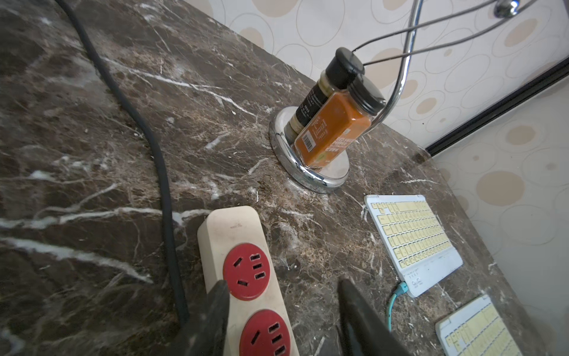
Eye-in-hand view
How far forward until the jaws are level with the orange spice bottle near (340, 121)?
about 149 millimetres
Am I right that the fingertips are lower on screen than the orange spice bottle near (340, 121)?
yes
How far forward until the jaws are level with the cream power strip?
about 49 millimetres
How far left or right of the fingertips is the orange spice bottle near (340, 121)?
right: 62 millimetres
